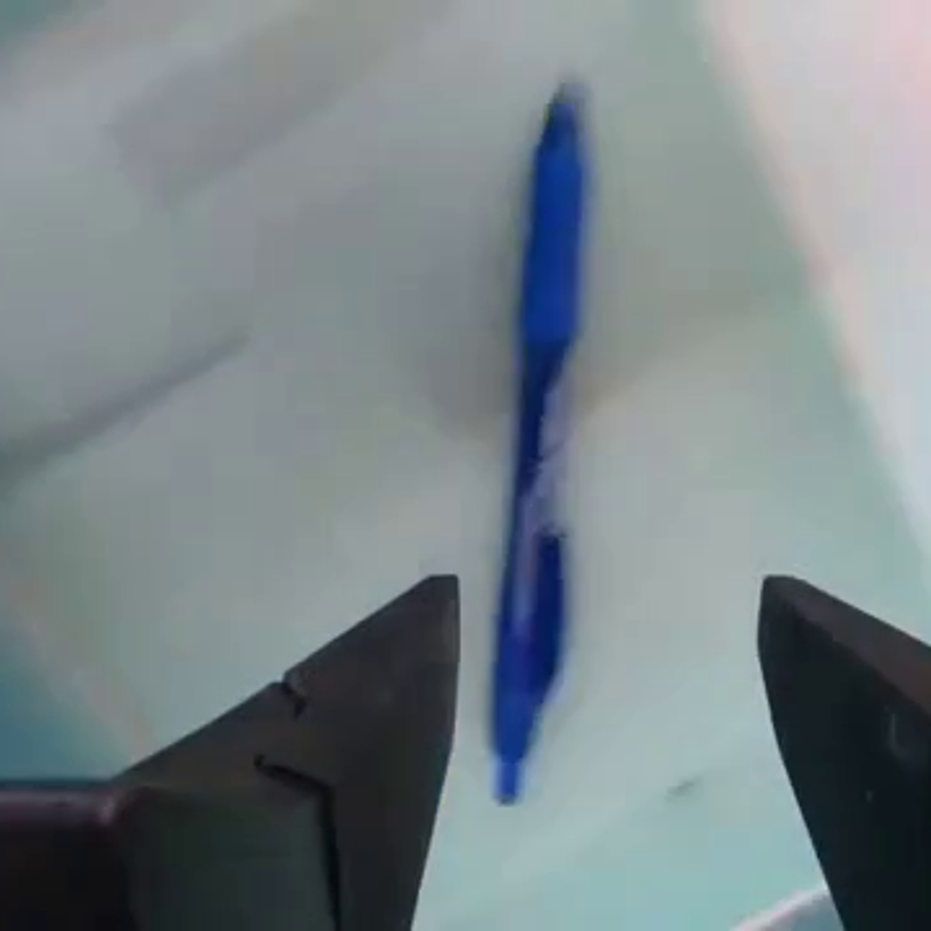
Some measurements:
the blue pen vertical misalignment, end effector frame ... up 0.004 m
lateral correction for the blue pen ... left 0.012 m
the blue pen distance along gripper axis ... 0.061 m
